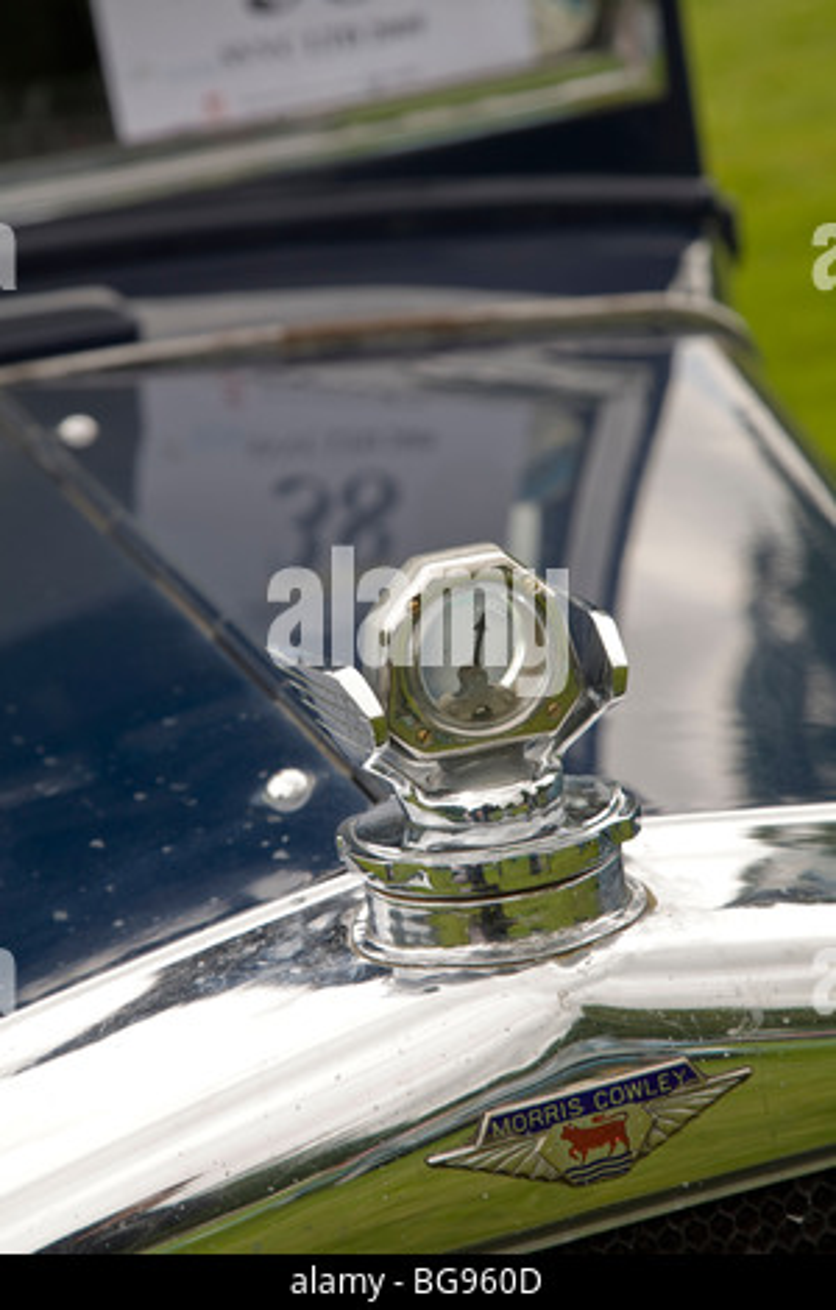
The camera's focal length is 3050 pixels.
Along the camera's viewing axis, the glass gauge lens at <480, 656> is 74.9 cm out.
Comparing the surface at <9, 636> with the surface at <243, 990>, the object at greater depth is the surface at <9, 636>.
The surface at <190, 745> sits 89.6 cm from the camera.
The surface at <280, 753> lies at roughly 88.7 cm from the camera.
